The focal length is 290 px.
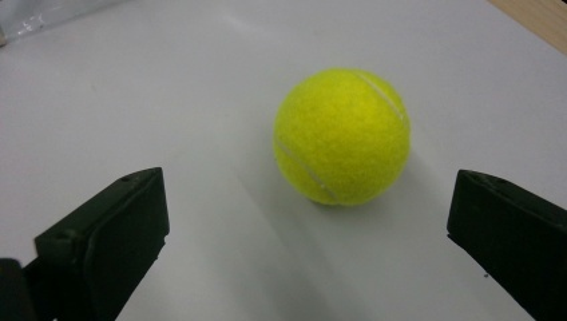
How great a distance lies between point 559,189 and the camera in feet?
0.57

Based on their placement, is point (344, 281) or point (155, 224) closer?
point (155, 224)

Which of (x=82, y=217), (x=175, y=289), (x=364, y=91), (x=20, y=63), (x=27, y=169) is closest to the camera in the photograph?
(x=82, y=217)

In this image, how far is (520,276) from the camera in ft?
0.22

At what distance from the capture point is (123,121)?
0.18 meters

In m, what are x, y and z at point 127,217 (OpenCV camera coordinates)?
(-0.036, 0.013, 0.067)

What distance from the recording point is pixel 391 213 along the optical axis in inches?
6.45

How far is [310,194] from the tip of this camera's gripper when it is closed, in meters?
0.03

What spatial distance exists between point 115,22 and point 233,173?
153 millimetres

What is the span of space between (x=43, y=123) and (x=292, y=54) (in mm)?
167

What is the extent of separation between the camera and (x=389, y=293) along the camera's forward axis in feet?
0.48

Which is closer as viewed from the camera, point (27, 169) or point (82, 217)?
point (82, 217)

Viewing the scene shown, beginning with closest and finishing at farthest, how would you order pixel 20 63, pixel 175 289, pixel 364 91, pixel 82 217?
pixel 82 217
pixel 364 91
pixel 175 289
pixel 20 63

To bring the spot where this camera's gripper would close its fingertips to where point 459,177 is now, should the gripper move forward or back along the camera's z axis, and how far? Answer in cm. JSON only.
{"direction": "back", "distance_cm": 2.7}

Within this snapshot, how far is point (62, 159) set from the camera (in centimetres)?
17.0

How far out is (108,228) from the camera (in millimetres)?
60

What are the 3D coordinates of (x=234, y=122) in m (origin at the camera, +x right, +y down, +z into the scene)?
(-0.031, -0.024, 0.184)

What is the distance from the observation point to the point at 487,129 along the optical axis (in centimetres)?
18.9

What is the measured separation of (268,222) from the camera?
0.522 feet

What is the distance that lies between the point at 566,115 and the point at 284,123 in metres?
0.20

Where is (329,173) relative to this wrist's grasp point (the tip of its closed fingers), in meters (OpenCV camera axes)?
(0.010, -0.001, 0.007)

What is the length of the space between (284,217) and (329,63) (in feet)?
0.38

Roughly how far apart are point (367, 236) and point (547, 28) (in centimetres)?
26.2

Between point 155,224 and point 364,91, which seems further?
point 364,91

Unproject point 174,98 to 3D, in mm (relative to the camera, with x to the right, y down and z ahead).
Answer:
(-71, -40, 190)

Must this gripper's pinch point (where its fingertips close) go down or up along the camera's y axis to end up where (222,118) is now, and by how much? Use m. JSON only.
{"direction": "up", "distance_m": 0.033}
